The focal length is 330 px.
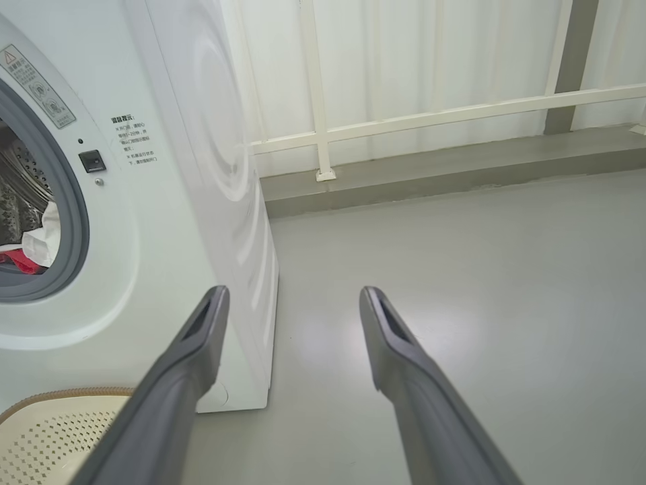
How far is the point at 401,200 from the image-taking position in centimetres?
110.1

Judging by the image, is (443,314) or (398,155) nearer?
(443,314)

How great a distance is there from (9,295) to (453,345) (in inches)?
28.04

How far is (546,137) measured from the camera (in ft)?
3.975

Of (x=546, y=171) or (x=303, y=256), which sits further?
(x=546, y=171)

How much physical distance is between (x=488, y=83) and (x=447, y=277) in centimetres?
73.9

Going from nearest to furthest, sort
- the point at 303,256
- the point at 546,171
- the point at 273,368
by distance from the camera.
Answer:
the point at 273,368
the point at 303,256
the point at 546,171

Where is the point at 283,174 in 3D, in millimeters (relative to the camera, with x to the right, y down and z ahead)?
(-146, -247, 1184)

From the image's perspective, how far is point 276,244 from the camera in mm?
984

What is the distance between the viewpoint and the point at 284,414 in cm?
54.7

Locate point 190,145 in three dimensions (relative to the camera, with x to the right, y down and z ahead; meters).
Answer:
(-0.145, -0.106, 0.344)

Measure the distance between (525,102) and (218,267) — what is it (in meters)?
1.163

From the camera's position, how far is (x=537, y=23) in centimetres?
105.7

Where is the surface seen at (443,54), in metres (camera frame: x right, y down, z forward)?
(0.374, -0.590, 1.076)

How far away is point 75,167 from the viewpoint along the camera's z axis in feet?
1.038

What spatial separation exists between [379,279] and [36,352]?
26.22 inches

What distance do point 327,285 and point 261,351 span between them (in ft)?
0.939

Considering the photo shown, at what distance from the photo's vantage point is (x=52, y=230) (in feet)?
1.413

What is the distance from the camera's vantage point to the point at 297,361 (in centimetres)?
63.2

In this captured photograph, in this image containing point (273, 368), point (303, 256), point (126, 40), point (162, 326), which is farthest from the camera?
point (303, 256)

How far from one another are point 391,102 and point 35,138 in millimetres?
1031

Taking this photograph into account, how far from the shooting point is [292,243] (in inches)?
38.54

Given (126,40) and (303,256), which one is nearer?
(126,40)
